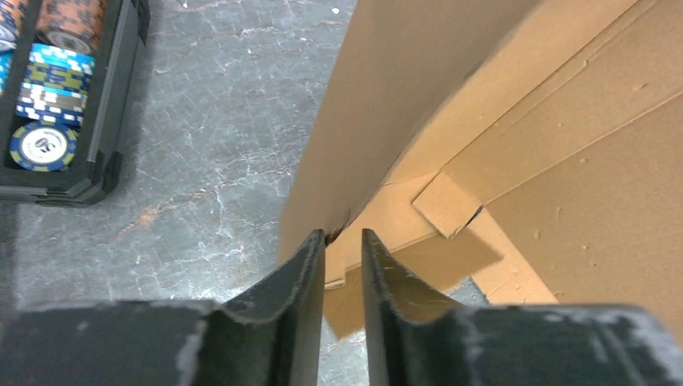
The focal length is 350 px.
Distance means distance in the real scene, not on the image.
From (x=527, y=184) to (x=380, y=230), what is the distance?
135 millimetres

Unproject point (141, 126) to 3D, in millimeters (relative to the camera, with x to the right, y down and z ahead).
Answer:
(-189, -62, 318)

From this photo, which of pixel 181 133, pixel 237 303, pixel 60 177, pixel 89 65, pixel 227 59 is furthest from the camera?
pixel 227 59

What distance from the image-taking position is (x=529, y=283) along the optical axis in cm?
31.8

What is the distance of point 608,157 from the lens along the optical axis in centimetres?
22.6

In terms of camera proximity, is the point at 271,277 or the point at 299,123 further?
the point at 299,123

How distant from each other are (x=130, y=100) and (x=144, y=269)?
149mm

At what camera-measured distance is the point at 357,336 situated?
318 millimetres

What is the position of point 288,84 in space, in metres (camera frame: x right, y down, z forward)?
(-0.060, -0.113, 0.358)

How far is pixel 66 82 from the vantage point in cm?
25.0

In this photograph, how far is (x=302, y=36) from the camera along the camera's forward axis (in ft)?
1.227

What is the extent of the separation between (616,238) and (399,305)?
24.1 centimetres

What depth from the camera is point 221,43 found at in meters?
0.353

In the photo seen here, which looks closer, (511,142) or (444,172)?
(511,142)

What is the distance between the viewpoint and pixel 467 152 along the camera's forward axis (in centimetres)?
32.0

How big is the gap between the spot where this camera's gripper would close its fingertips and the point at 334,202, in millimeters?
19

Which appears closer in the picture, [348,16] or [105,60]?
[105,60]

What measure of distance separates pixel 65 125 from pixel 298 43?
0.224 m

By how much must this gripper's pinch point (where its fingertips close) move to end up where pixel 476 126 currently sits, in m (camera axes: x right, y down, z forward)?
(0.104, -0.072, 0.125)

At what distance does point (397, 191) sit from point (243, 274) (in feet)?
0.539

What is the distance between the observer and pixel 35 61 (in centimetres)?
24.7

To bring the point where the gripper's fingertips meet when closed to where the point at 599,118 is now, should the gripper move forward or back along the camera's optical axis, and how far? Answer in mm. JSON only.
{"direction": "forward", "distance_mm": 71}

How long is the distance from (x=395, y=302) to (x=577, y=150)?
23.2 cm

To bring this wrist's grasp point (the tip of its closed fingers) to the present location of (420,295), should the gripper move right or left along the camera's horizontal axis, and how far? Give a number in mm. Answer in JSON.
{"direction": "right", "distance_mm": 19}

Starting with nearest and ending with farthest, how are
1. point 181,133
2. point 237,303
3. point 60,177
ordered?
point 237,303, point 60,177, point 181,133

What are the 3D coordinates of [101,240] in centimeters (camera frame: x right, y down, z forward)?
(-20.7, 4.0, 29.1)

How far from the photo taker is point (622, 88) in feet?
0.663
